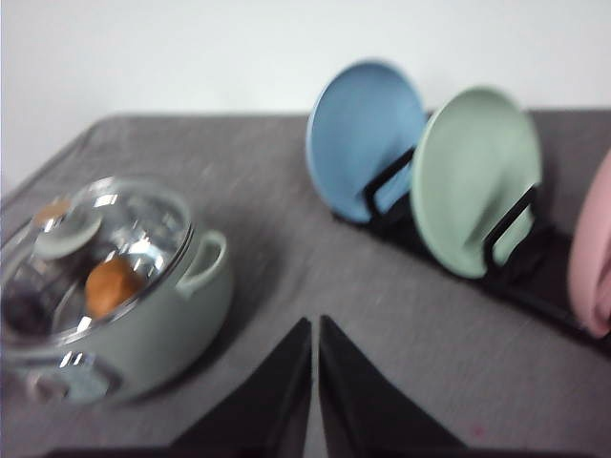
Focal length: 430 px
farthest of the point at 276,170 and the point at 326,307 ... point at 276,170
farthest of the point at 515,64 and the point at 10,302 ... point at 515,64
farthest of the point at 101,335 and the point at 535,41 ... point at 535,41
